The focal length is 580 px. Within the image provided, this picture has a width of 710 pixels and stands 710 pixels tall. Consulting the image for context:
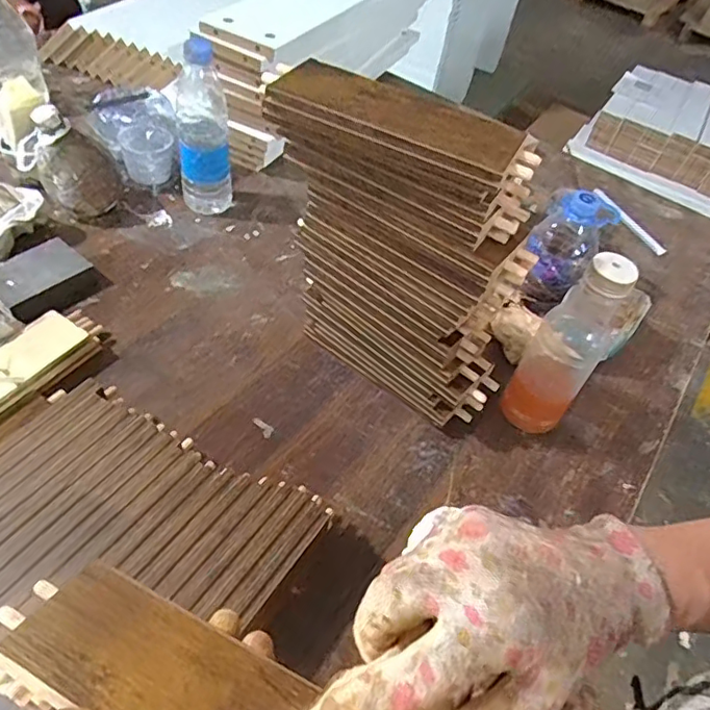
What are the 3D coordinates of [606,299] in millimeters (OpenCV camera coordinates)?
(209, -46, 484)

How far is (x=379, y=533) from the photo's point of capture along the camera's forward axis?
0.523 meters

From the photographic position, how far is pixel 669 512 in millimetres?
1457

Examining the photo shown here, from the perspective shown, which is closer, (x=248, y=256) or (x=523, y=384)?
(x=523, y=384)

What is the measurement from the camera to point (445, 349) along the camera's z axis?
0.518 metres

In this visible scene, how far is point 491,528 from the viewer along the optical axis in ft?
0.875

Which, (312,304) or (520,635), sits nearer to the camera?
(520,635)

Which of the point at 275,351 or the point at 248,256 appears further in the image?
the point at 248,256

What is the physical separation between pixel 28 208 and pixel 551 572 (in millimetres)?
664

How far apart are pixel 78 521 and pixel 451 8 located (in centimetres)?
195.8

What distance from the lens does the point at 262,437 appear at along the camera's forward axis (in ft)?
1.859

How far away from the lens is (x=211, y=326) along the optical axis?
0.652 meters

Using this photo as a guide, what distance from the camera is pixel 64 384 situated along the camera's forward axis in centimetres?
56.4

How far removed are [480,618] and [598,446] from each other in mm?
433

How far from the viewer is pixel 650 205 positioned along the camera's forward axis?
0.900m

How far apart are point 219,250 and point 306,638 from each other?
0.457 meters

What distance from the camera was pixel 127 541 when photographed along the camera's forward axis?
41.8 cm

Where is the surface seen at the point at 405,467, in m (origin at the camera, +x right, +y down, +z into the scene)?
(0.049, 0.110, 0.570)

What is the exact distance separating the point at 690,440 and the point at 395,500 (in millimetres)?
1385

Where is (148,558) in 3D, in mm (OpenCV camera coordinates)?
(-146, 144, 413)

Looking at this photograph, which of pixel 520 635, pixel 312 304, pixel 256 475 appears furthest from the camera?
pixel 312 304

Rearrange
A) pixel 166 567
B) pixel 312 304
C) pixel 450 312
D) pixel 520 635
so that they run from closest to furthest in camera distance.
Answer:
pixel 520 635 < pixel 166 567 < pixel 450 312 < pixel 312 304

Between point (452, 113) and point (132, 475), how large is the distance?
1.188 feet
